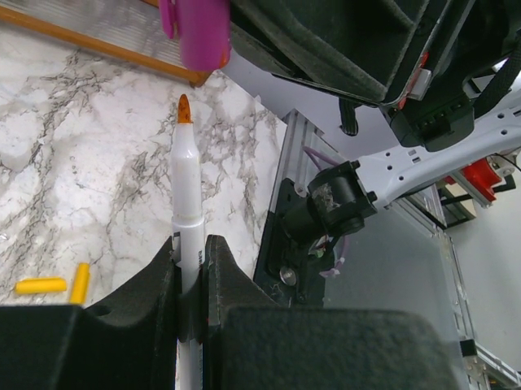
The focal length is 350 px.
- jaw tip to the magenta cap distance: 0.10 metres
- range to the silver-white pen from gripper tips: 0.06 metres
